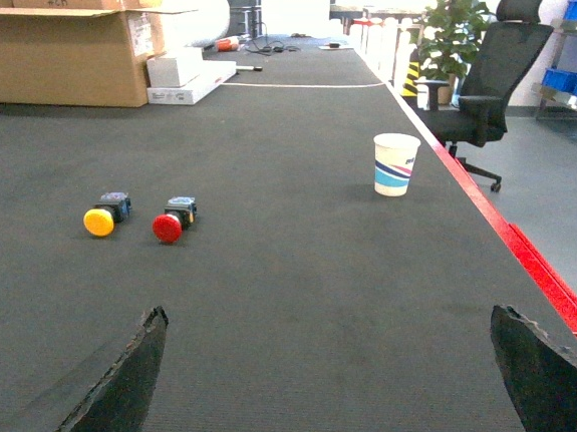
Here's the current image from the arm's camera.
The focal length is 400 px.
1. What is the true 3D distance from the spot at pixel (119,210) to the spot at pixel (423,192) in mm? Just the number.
493
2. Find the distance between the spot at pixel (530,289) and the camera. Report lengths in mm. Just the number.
466
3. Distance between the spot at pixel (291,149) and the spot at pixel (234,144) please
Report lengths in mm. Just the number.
132
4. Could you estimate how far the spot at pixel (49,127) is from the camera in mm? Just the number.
1021
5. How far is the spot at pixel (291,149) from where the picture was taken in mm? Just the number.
887
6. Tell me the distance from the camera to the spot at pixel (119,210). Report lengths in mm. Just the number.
582
